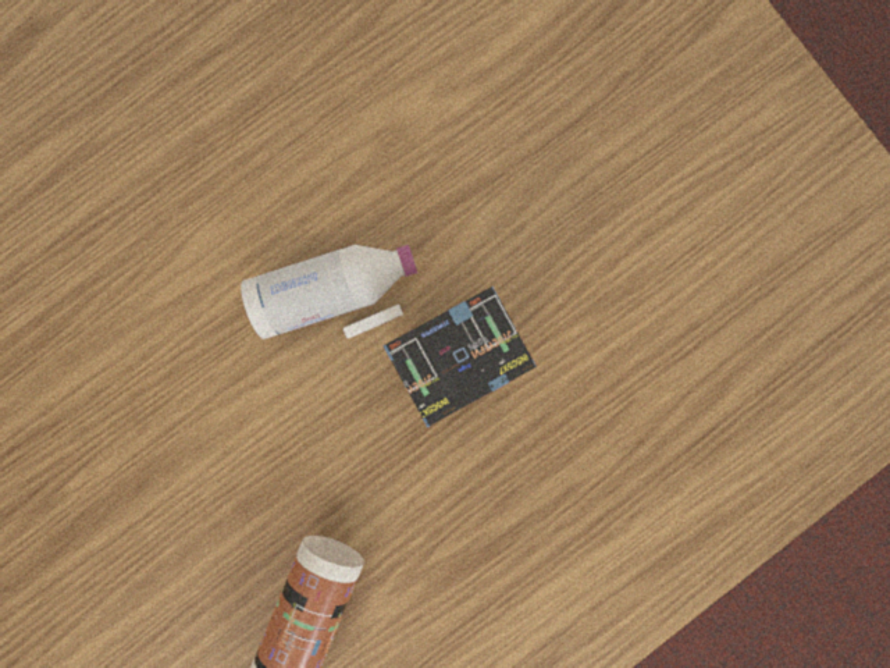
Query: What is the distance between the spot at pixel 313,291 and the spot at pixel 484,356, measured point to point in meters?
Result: about 0.210 meters
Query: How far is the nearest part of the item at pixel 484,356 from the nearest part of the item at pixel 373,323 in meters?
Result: about 0.030 meters
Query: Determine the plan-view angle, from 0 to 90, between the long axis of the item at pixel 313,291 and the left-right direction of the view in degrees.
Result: about 18 degrees
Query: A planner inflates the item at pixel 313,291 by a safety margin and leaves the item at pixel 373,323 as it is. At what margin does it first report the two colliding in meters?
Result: about 0.013 meters
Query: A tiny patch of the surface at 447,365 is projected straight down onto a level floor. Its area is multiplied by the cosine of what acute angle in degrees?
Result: about 0 degrees
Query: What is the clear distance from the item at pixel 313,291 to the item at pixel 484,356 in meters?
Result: about 0.051 meters
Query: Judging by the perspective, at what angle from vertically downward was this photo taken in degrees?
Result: about 3 degrees
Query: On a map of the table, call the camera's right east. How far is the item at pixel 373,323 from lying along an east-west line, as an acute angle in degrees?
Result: about 24 degrees
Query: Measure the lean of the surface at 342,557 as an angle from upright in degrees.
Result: about 0 degrees
